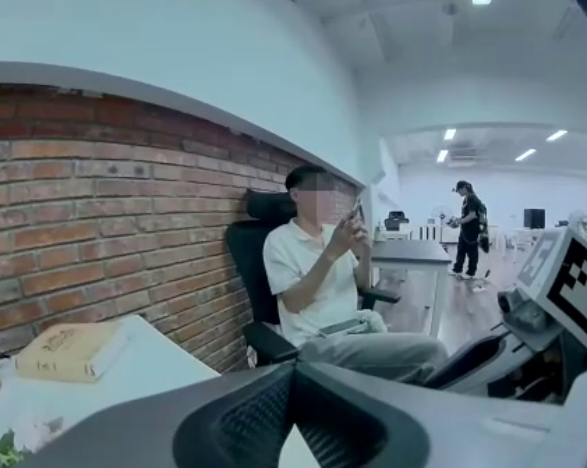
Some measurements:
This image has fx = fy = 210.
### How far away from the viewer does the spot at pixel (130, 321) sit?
477 millimetres.

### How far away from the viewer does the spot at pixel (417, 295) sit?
2640 millimetres.

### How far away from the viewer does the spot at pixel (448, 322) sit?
1884 millimetres.

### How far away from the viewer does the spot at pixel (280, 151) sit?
1280 millimetres.

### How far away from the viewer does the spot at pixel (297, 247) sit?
825 millimetres.

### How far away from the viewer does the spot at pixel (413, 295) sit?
2673 millimetres.

